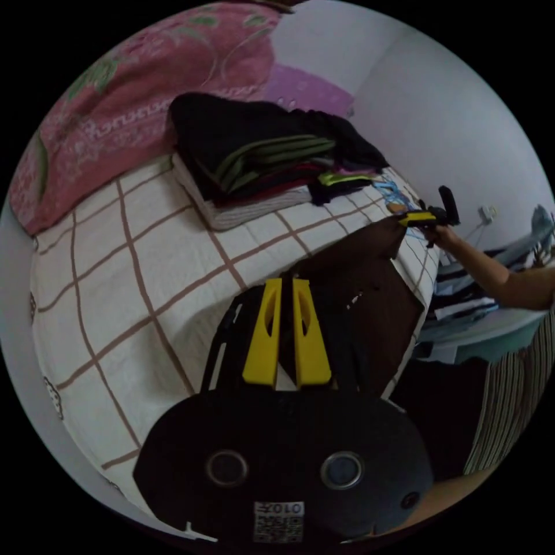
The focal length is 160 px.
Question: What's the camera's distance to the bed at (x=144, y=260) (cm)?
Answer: 31 centimetres.

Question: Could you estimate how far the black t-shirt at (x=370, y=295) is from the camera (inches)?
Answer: 18 inches.

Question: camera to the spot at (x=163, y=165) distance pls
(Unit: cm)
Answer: 41 centimetres.

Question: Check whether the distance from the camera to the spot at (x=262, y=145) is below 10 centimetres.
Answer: No.

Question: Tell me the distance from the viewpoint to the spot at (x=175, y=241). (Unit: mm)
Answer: 358 millimetres.

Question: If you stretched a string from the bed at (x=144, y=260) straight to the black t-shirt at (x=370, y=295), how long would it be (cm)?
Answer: 65 centimetres.

